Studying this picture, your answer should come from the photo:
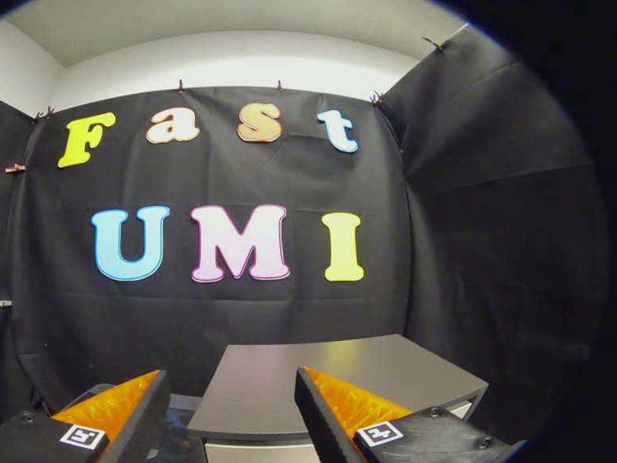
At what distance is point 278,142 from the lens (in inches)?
21.50

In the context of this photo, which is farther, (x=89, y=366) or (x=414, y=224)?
(x=414, y=224)

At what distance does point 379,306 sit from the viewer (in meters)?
0.541

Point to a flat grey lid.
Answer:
(348, 366)

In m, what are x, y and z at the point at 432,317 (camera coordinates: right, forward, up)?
(0.298, 0.530, -0.205)

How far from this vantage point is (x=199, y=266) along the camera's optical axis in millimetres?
451

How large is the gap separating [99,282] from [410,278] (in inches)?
26.44

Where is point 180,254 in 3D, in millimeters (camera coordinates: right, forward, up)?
(-236, 444, -47)

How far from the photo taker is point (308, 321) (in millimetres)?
490

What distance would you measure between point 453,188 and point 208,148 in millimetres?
580

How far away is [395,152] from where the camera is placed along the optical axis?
2.029 ft

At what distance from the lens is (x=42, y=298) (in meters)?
0.334

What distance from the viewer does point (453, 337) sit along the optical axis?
1.711 feet

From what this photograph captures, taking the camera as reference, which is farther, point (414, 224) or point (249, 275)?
point (414, 224)

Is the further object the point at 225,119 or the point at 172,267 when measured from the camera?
the point at 225,119

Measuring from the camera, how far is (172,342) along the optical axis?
1.329 ft

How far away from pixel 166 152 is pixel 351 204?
0.407 m

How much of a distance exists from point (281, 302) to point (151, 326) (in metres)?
0.260
